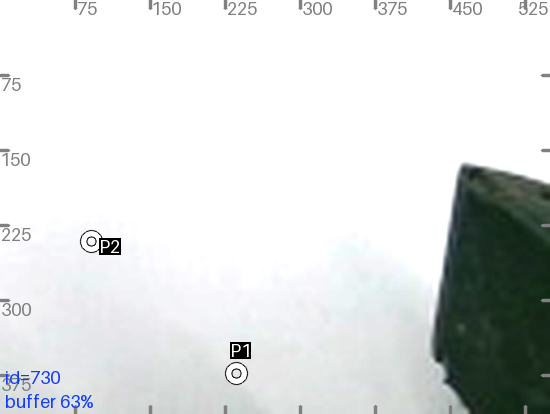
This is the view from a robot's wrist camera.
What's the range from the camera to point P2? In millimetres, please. Point P2 has a depth from the camera of 135mm.
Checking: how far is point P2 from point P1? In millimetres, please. The distance of point P2 from point P1 is about 28mm.
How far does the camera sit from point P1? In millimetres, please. Point P1 has a depth from the camera of 130mm.
